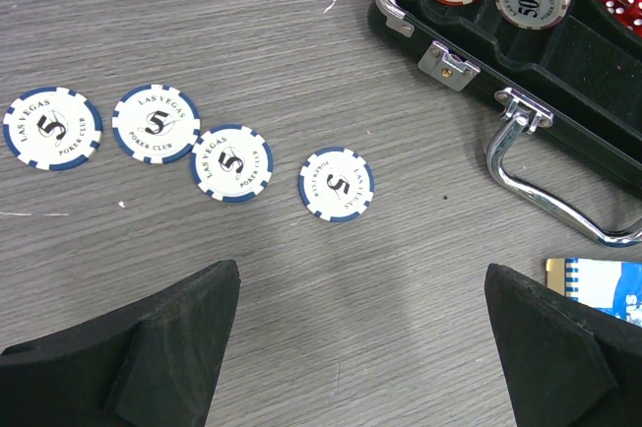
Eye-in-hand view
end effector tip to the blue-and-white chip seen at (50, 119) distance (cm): 16.6
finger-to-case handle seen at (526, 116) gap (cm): 13.7
